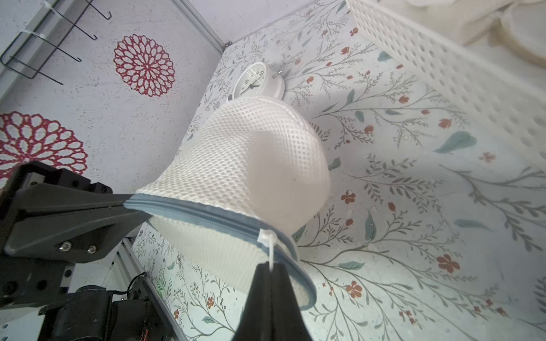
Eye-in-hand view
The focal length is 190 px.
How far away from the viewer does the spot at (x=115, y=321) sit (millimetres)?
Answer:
336 mm.
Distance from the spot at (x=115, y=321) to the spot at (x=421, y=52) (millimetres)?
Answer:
589 mm.
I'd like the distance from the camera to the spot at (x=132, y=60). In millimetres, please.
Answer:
587 mm.
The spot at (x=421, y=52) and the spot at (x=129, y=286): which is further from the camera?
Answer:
The spot at (x=129, y=286).
